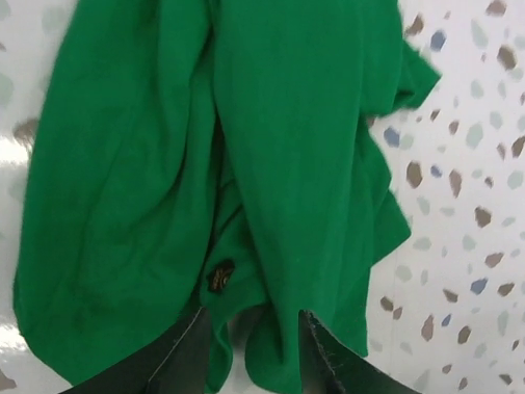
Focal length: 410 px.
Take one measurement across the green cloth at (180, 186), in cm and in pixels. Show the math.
Actual size ~ 21.4 cm
Edge pixels: (28, 176), (395, 201)
Apparent size = sqrt((395 - 28)**2 + (201 - 176)**2) = 368 px
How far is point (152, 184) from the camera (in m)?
0.212
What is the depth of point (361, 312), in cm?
27.1
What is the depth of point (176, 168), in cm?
21.1
